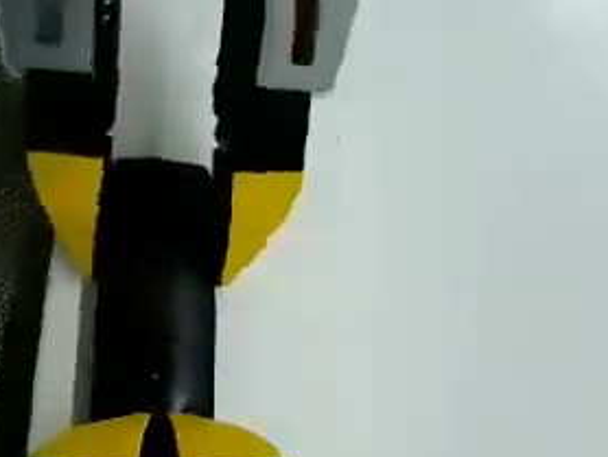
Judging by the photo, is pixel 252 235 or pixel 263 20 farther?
pixel 252 235

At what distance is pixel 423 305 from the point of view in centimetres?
19.6

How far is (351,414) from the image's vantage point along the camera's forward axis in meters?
0.168

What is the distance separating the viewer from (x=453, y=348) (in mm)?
195

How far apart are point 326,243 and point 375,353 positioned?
49 millimetres

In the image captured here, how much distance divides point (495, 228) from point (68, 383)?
20.9cm

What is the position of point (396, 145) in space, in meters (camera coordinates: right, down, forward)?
(0.047, -0.040, 0.223)

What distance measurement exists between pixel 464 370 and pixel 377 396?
0.048 metres

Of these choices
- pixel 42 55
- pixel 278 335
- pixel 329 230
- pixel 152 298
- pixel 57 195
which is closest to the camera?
pixel 42 55

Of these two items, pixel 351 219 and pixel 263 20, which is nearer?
pixel 263 20

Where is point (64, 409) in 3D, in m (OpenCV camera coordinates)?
(-0.075, 0.062, 0.129)

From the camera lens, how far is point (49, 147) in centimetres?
10.8

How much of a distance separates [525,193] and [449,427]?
0.139 metres

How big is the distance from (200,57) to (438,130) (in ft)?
0.427

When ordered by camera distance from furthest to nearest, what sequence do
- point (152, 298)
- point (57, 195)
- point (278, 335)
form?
point (278, 335)
point (152, 298)
point (57, 195)

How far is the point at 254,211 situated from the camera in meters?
0.138

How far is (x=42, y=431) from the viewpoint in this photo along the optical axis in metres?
0.123

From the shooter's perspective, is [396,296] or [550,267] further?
[550,267]

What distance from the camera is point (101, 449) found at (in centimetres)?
8.5

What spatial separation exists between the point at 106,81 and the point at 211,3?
13.8 centimetres

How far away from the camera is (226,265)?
14.9 centimetres

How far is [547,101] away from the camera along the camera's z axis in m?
0.299

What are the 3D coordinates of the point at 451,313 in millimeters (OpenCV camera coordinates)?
(69, 38, 200)
